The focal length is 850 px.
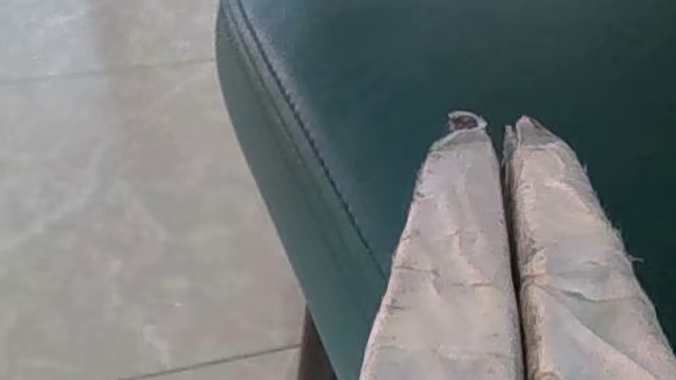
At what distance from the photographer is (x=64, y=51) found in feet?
4.762

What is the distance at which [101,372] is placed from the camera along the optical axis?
3.105ft

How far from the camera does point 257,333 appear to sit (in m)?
0.996

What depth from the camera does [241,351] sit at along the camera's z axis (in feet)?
3.196

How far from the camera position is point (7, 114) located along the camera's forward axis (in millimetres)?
1306

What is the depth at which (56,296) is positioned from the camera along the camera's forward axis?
1.029m

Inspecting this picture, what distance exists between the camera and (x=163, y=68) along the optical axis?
1.425 meters

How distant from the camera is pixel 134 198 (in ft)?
3.847
